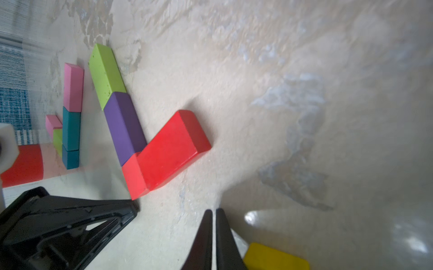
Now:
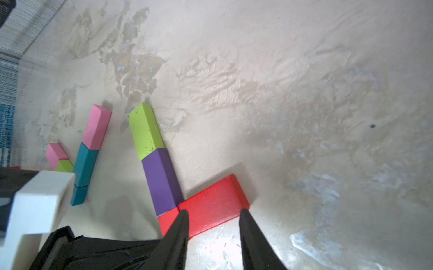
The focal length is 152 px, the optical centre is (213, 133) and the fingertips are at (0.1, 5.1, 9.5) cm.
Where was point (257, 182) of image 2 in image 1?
[217, 109]
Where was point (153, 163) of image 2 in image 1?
[112, 110]
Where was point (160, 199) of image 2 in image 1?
[122, 151]
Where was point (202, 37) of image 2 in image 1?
out of view
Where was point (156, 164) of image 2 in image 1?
[114, 111]
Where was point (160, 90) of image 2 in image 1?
[116, 25]
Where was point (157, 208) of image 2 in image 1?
[121, 161]
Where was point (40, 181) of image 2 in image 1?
out of view
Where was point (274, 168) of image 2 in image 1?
[236, 85]
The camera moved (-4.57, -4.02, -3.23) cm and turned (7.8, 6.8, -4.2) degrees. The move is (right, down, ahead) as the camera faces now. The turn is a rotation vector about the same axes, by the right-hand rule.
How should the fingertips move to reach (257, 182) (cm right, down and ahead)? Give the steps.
In image 1: (217, 109)
Lens distortion: small
With the camera's turn undone = (217, 109) rotated by (-7.8, -6.8, 4.2) degrees = (200, 130)
Disparity in x = 200 - 257 = -57 px
Pixels from centre = 200 - 213 = -13 px
Depth = (focal length × move right - pixels from centre × move ahead) / disparity = (152 × (-4.57) - (-13) × (-3.23)) / (-57) = (-694.64 - 41.99) / (-57) = -736.63 / (-57) = 12.9 cm
Right of the camera ≈ 3.7 cm
Down from the camera ≈ 3.8 cm
From the fingertips = (right, down, depth) - fingertips = (3.7, 3.8, 12.9) - (0.1, 5.1, 9.5) = (3.6, -1.3, 3.4) cm
Between the fingers? no
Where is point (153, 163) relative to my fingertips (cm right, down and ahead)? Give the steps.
In image 1: (112, 110)
Lens distortion: small
With the camera's turn undone = (112, 110) rotated by (-7.8, -6.8, 4.2) degrees = (87, 121)
Disparity in x = 87 - 153 = -66 px
Pixels from centre = 87 - 213 = -126 px
Depth = (focal length × move right - pixels from centre × move ahead) / disparity = (152 × (-4.57) - (-126) × (-3.23)) / (-66) = (-694.64 - 406.98) / (-66) = -1101.62 / (-66) = 16.7 cm
Right of the camera ≈ -6.6 cm
Down from the camera ≈ 3.1 cm
From the fingertips = (right, down, depth) - fingertips = (-6.6, 3.1, 16.7) - (0.1, 5.1, 9.5) = (-6.7, -2.0, 7.2) cm
Between the fingers? no
